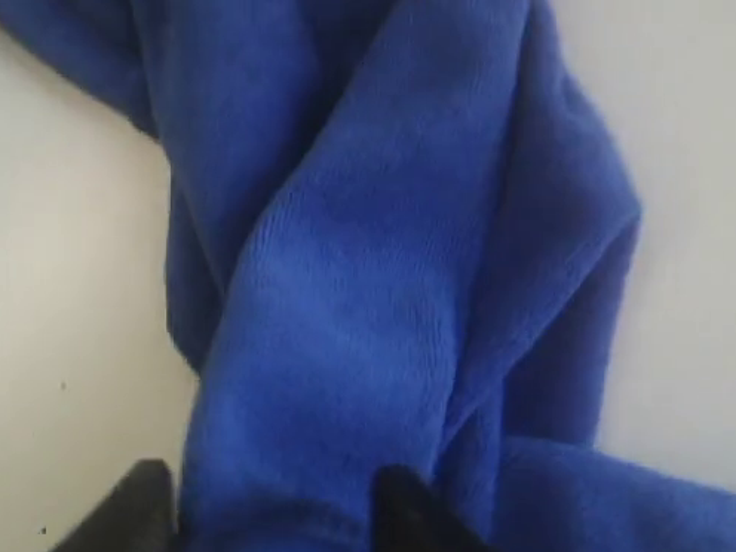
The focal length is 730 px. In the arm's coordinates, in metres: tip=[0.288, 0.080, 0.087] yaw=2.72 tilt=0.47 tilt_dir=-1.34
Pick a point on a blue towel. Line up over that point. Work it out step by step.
Blue towel: pixel (405, 215)
Where the gripper would land: (296, 492)
Gap right in the image: about 0.017 m
Gap up in the image: about 0.057 m
Image right, in the arm's axes = (cos(yaw), sin(yaw)) = (cos(2.72), sin(2.72)) = (-0.912, 0.409)
Image up, in the arm's axes = (-sin(yaw), cos(yaw)) = (-0.409, -0.912)
Move = gap right * image right + gap up * image up = 0.017 * (-0.912, 0.409) + 0.057 * (-0.409, -0.912) = (-0.039, -0.045) m
New position = tip + move = (0.288, 0.080) + (-0.039, -0.045) = (0.249, 0.035) m
Length of the move = sqrt((-0.039)^2 + (-0.045)^2) = 0.060 m
Already lined up (within 0.02 m)? 0.060 >= 0.02, so no
